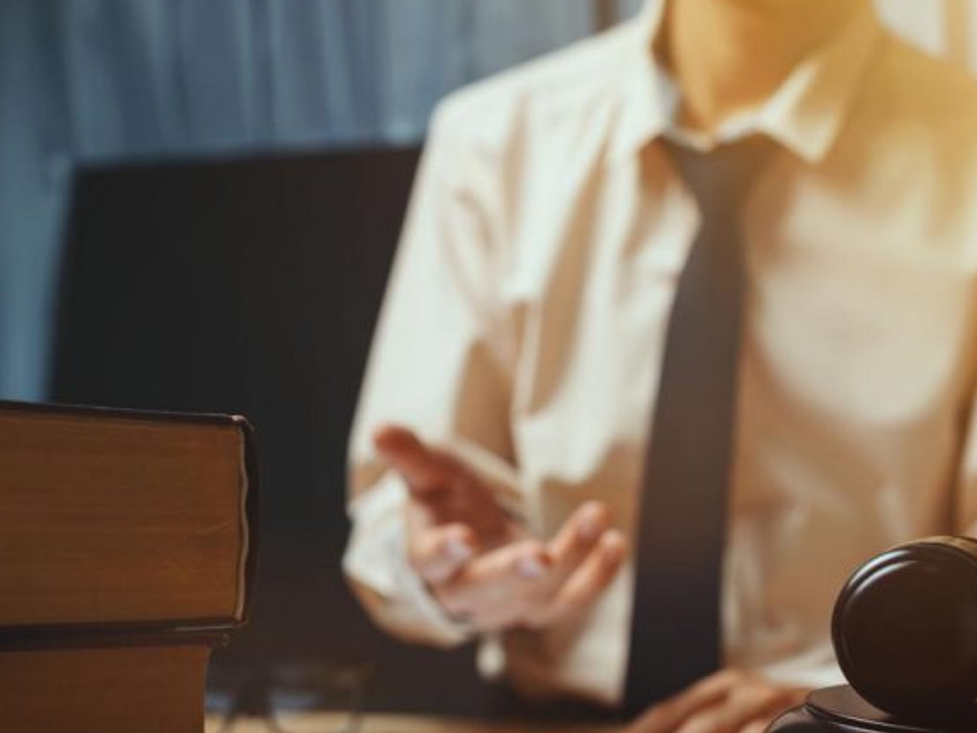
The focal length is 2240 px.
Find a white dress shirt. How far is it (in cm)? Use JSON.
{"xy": [843, 343], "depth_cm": 125.4}
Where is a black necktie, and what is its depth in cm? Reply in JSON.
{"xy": [692, 441], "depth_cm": 119.8}
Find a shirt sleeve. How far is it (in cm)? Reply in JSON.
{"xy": [435, 371], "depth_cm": 130.2}
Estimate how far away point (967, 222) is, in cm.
126.5
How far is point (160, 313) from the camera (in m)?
1.526
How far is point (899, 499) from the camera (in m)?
1.241
